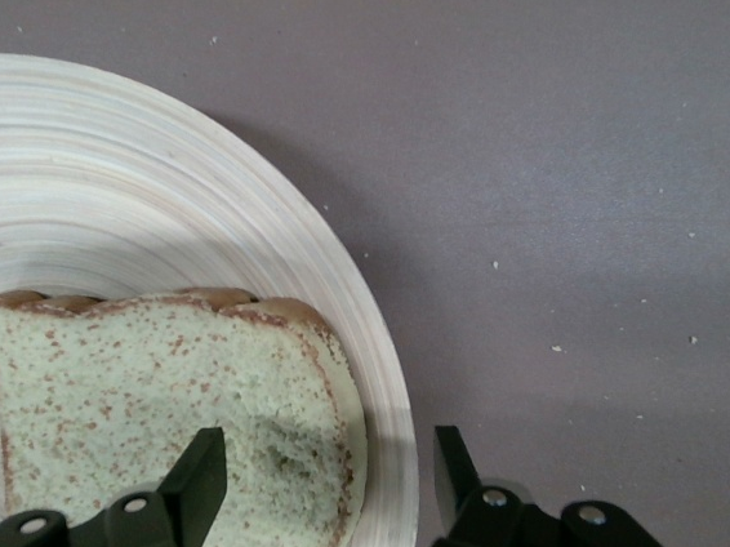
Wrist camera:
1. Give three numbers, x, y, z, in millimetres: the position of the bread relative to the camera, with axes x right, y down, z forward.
(-80, 41, 179)
